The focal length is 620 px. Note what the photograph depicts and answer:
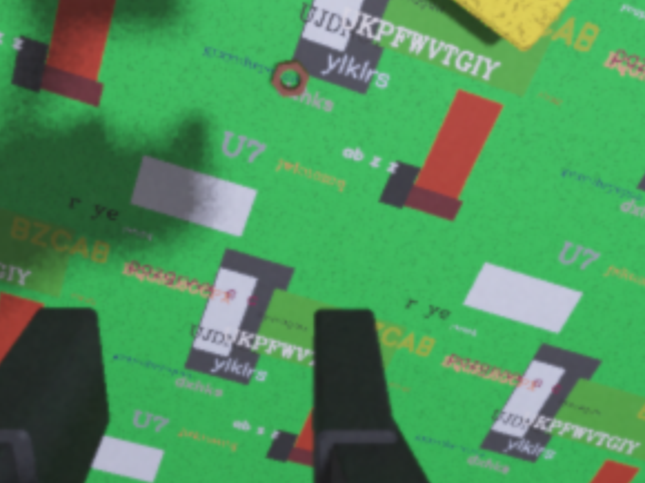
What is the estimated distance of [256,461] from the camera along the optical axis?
0.43 m

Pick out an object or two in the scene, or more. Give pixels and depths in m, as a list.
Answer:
- nut [285,87]: 0.293 m

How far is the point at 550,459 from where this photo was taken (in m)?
0.43

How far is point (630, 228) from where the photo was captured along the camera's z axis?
34.5 cm

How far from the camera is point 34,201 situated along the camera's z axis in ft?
1.07
